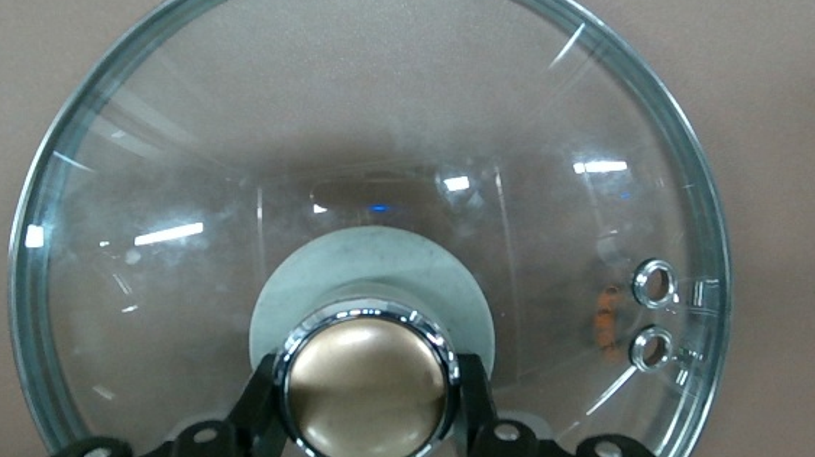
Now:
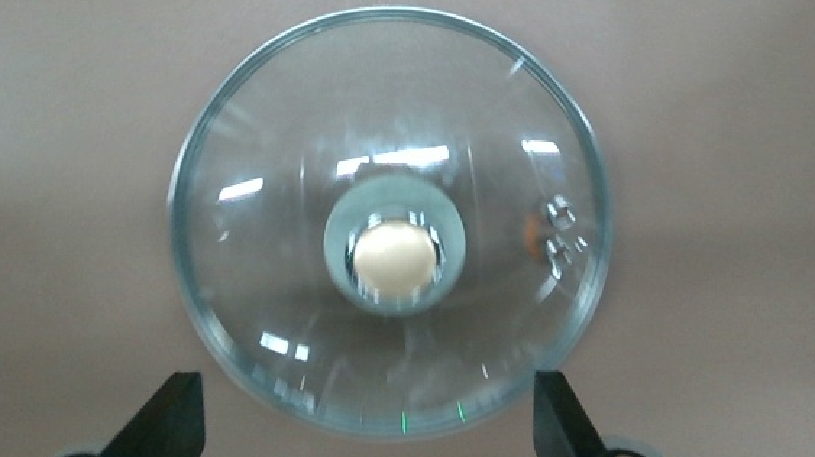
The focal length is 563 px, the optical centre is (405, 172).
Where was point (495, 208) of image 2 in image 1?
[535, 270]
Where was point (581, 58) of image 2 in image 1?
[673, 27]
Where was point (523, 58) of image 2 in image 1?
[587, 30]
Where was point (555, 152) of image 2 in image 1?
[635, 181]
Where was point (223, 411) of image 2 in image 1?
out of view
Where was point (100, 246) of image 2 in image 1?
out of view
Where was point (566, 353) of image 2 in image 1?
out of view
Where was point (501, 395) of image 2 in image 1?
out of view
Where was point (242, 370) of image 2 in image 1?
out of view
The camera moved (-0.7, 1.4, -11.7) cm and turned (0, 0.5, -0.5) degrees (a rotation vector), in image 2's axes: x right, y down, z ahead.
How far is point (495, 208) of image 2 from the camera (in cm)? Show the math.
Match in image 1: (535, 270)
Lens distortion: small
With the camera's turn undone = (535, 270) rotated by (0, -0.5, 0.5) degrees = (529, 271)
Shift in y = 271 − 208 = 63 px
Pixels from centre = 271 − 172 = 99 px
Depth = (focal length × move down − pixels from centre × move ahead) ÷ shift = (563 × 1.4 − 99 × (-11.7)) ÷ 63 = (788.2 − (-1158.3)) ÷ 63 = 1946.5 ÷ 63 = 30.9 cm
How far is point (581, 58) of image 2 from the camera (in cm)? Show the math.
Match in image 1: (673, 27)
Lens distortion: small
With the camera's turn undone = (673, 27) rotated by (0, -0.5, 0.5) degrees = (668, 30)
Shift in x = 668 − 581 = 87 px
Pixels from centre = 668 − 405 = 263 px
Depth = (focal length × move right − pixels from centre × move ahead) ÷ shift = (563 × (-0.7) − 263 × (-11.7)) ÷ 87 = (-394.1 − (-3077.1)) ÷ 87 = 2683 ÷ 87 = 30.8 cm
